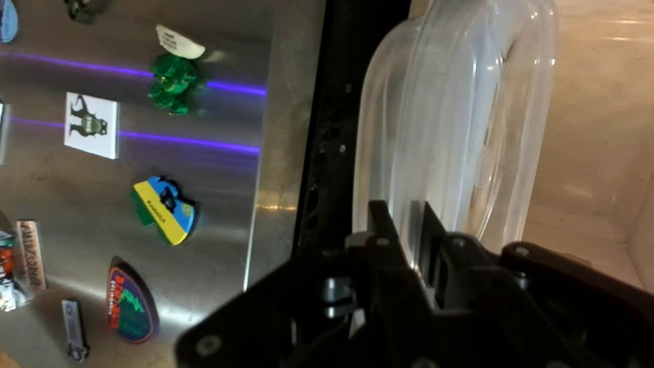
[request] How wide is the Rwanda magnet at [164, 210] from the gripper's point of view?
[reply] 6.4 cm.
